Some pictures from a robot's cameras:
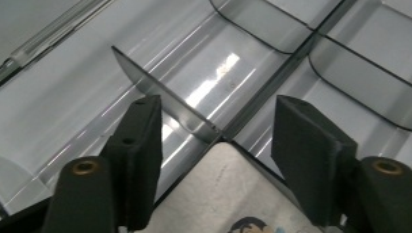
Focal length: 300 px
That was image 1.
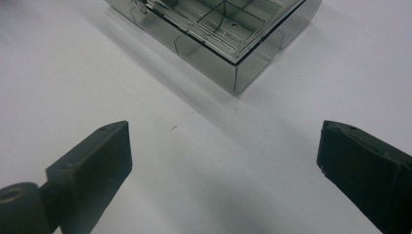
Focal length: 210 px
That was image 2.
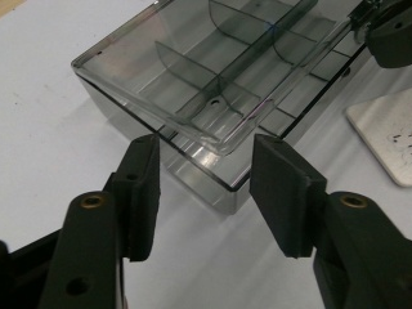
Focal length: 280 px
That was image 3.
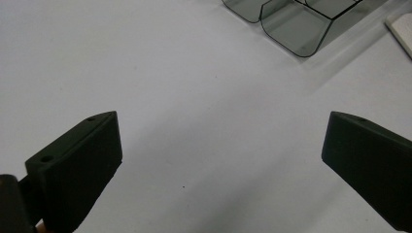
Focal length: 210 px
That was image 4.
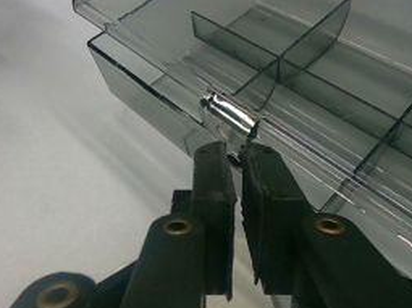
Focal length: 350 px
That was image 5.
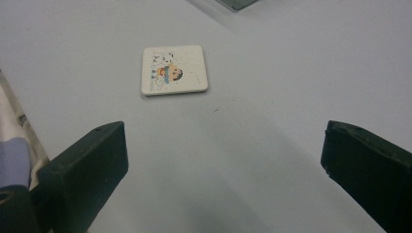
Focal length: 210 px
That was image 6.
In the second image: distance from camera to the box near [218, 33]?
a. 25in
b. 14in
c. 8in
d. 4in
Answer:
c
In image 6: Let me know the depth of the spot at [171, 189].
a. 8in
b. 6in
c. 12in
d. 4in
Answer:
b
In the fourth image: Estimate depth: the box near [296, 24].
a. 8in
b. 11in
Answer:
a
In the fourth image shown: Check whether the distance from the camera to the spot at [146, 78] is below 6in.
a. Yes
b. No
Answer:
b
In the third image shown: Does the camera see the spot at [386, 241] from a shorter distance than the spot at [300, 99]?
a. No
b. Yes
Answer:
b
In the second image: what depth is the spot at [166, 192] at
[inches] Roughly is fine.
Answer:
6in.
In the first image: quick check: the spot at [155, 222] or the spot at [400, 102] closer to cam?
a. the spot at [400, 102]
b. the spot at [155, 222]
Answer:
b
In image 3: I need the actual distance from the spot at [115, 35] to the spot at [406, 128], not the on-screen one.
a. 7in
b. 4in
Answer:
a
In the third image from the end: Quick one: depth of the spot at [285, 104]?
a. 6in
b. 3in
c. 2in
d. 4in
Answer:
a
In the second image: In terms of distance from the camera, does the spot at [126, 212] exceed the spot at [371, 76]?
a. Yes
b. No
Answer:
b
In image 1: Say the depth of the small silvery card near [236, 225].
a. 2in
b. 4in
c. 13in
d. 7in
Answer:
b
